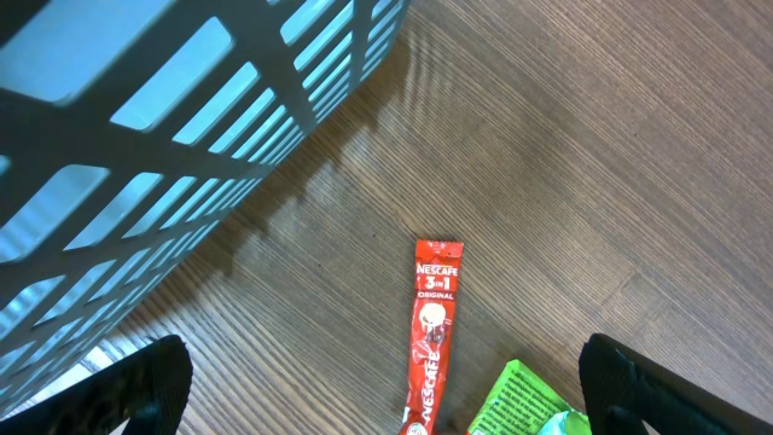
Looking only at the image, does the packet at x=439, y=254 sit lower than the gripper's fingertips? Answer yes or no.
no
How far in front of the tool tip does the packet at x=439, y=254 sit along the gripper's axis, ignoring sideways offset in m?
0.174
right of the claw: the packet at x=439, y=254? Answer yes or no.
yes
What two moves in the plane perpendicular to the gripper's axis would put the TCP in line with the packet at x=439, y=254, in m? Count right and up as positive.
0.037, -0.077
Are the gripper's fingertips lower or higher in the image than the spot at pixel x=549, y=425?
higher
